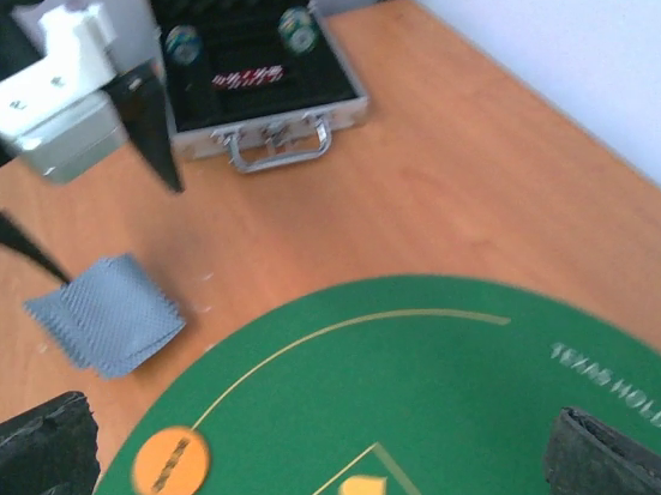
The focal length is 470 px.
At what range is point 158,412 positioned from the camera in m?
0.33

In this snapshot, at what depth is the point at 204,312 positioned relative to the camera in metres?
0.38

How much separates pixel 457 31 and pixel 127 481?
0.65 meters

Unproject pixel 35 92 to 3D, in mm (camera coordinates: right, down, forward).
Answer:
(-129, -67, 201)

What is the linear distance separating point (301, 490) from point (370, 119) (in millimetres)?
383

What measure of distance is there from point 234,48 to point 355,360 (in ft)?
1.41

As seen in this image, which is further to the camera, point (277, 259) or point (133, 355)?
point (277, 259)

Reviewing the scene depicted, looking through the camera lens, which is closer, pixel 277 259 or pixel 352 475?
pixel 352 475

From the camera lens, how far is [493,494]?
296 millimetres

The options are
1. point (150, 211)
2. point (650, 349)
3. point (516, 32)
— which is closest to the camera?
point (650, 349)

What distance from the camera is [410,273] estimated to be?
40.2 cm

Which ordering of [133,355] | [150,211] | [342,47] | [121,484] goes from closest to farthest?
[121,484]
[133,355]
[150,211]
[342,47]

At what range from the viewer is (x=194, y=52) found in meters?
0.57

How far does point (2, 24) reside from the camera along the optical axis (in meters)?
0.23

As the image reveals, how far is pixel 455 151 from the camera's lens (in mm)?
496

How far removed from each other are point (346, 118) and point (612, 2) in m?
0.27

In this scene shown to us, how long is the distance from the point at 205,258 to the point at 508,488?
29.0cm

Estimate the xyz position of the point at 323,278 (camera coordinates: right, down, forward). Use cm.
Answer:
(-0.6, 2.7, 39.9)

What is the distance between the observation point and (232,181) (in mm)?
469

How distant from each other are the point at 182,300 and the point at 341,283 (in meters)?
0.13

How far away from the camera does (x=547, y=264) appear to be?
16.11 inches

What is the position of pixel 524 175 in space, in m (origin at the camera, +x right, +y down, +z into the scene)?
(0.194, -0.072, 0.475)
